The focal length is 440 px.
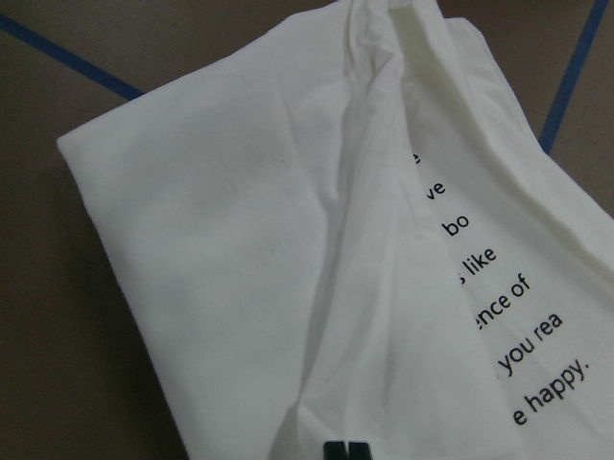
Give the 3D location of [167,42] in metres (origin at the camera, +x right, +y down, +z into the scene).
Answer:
(-0.097, -0.128, 0.305)

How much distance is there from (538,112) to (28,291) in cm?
33.3

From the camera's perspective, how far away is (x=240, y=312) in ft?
0.67

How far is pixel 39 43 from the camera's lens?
29.4cm

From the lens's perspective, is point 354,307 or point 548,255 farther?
point 548,255

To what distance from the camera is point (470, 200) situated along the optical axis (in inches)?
9.96

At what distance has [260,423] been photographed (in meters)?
0.19

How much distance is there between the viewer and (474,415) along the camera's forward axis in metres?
0.20

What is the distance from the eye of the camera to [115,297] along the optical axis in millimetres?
227

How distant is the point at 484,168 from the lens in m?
0.26

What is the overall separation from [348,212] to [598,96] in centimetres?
23.0

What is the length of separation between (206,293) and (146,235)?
41mm

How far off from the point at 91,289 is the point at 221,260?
7.3 centimetres

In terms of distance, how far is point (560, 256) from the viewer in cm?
24.4

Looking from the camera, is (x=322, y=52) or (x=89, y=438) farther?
(x=322, y=52)

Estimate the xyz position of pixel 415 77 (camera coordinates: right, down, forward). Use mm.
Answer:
(65, -91, 267)

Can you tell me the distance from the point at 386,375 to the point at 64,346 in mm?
154

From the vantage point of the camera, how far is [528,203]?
0.813 ft

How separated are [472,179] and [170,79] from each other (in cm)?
20.1

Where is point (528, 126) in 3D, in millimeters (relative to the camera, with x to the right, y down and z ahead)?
(136, -64, 274)

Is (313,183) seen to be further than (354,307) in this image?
Yes

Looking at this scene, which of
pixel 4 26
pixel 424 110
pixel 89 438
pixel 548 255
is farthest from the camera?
pixel 4 26

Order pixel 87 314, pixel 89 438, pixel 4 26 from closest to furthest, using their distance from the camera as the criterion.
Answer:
1. pixel 89 438
2. pixel 87 314
3. pixel 4 26
